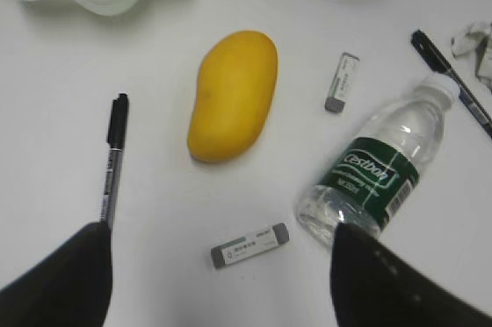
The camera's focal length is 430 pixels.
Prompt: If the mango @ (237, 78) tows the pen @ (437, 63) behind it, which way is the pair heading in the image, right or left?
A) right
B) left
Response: B) left

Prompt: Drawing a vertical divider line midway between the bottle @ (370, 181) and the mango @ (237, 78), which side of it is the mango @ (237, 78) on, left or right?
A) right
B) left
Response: B) left

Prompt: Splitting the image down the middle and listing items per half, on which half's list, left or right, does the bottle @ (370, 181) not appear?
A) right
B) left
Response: B) left

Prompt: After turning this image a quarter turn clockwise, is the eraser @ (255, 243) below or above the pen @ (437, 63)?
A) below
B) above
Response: B) above

